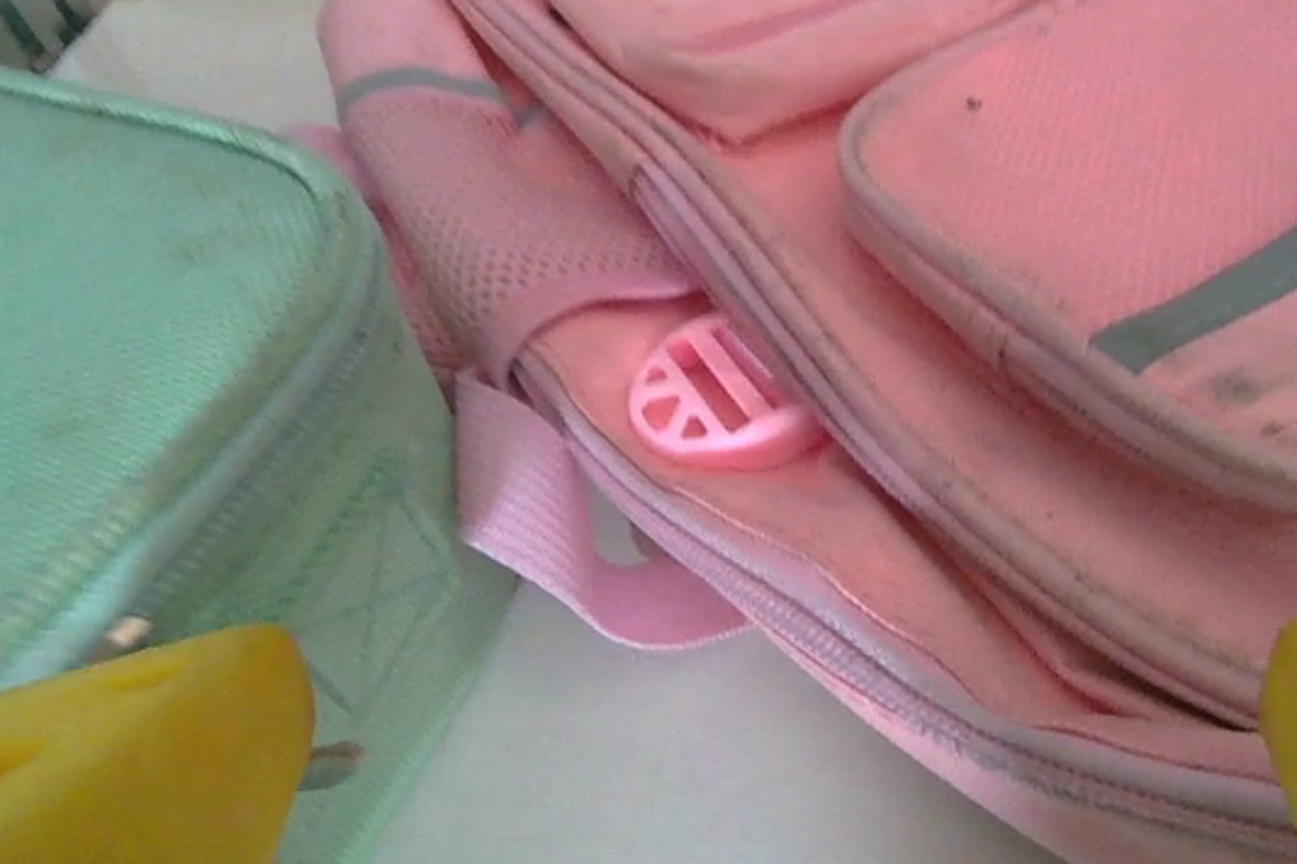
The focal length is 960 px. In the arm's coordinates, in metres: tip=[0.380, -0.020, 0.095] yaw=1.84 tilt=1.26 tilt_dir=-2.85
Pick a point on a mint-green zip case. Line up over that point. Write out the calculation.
Mint-green zip case: pixel (156, 395)
Where the gripper would land: (792, 743)
Gap right in the image: about -0.077 m
Gap up in the image: about 0.036 m
Image right, in the arm's axes = (cos(yaw), sin(yaw)) = (cos(1.84), sin(1.84)) = (-0.266, 0.964)
Image up, in the arm's axes = (-sin(yaw), cos(yaw)) = (-0.964, -0.266)
Move = gap right * image right + gap up * image up = -0.077 * (-0.266, 0.964) + 0.036 * (-0.964, -0.266) = (-0.014, -0.084) m
Goal = tip + move = (0.380, -0.020) + (-0.014, -0.084) = (0.366, -0.104) m
Length of the move = sqrt((-0.014)^2 + (-0.084)^2) = 0.085 m
Lined up before the move (within 0.02 m)? 0.085 >= 0.02, so no
